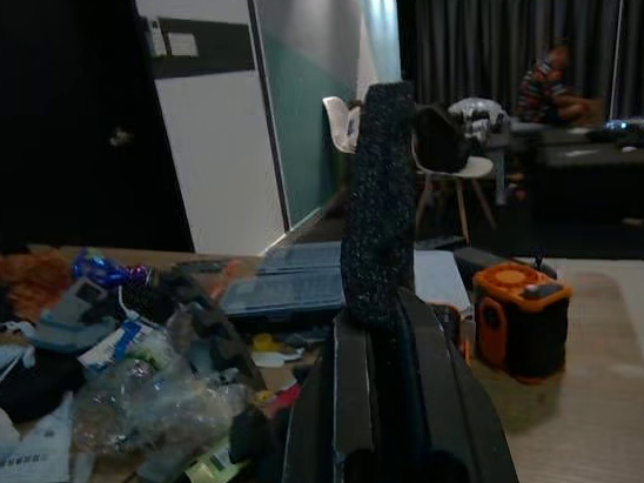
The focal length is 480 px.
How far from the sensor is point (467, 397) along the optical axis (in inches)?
2.89

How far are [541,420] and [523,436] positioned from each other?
0.027 m

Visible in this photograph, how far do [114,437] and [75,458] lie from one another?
6.2 centimetres

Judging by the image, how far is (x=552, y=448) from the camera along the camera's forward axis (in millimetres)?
358

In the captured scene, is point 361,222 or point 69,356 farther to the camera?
point 69,356

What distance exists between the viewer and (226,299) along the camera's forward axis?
572 mm

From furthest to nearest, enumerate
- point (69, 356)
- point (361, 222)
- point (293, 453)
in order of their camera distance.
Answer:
point (69, 356) > point (361, 222) > point (293, 453)

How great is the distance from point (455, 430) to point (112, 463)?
0.412m

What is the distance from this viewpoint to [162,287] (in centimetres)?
59.5

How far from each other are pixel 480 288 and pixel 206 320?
285mm

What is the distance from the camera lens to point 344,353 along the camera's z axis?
8.3cm

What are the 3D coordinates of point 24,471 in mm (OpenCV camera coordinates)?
(-227, 176, 368)

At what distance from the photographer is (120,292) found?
24.35 inches

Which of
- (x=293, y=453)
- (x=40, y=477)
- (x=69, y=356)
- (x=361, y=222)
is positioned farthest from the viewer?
(x=69, y=356)

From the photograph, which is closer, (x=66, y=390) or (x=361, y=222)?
(x=361, y=222)

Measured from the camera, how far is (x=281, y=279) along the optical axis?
1.982ft

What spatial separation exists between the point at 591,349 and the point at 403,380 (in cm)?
47.1

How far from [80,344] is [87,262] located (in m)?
0.195

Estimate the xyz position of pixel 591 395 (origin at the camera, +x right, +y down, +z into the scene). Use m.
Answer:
(0.240, 0.137, 0.408)

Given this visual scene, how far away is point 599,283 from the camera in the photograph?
0.586m

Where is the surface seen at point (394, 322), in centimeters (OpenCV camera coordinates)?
(1.5, 1.7, 9.7)

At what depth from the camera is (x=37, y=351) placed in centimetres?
50.7
